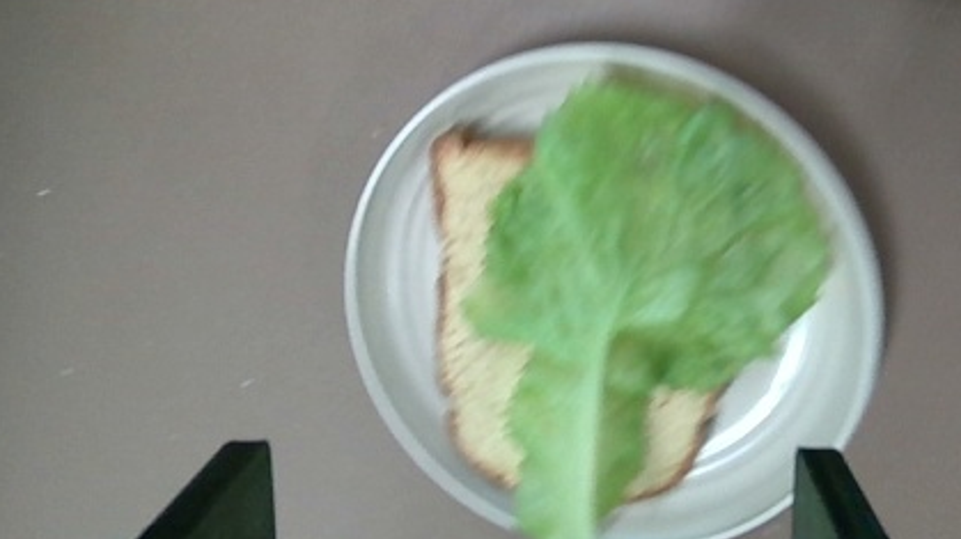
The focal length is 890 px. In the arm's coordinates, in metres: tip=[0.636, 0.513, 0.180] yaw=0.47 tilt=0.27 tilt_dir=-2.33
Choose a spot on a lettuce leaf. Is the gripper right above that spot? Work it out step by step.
Lettuce leaf: at (659, 248)
Going straight down, the gripper lands at: (670, 236)
Gap right in the image ≈ -0.005 m
Gap up in the image ≈ -0.004 m
Image right, in the arm's axes = (cos(yaw), sin(yaw)) = (cos(0.47), sin(0.47)) = (0.892, 0.453)
Image up, in the arm's axes = (-sin(yaw), cos(yaw)) = (-0.453, 0.892)
Move = gap right × image right + gap up × image up = -0.005 × (0.892, 0.453) + (-0.004) × (-0.453, 0.892) = (-0.003, -0.006) m
Target = tip + move = (0.636, 0.513) + (-0.003, -0.006) = (0.633, 0.507) m
Distance to move = √((-0.003)² + (-0.006)²) = 0.007 m
Lined up (within 0.02 m)? 0.007 < 0.02, so yes
